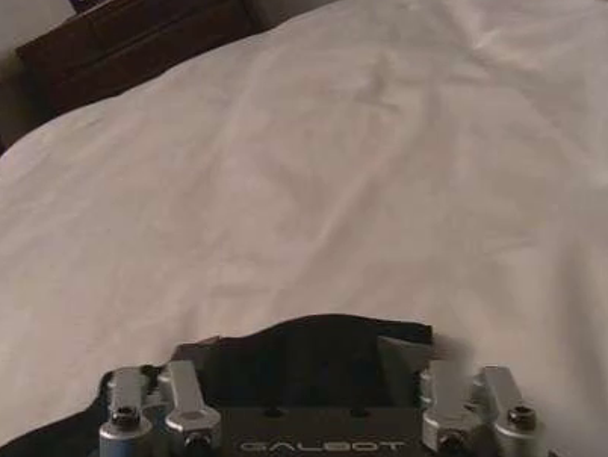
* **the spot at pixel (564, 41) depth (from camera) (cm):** 49.7
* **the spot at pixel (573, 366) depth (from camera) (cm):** 20.2
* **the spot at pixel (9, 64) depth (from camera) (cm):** 278.1
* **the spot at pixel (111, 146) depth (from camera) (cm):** 87.2
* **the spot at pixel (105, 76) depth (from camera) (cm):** 287.1
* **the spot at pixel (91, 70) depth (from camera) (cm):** 285.8
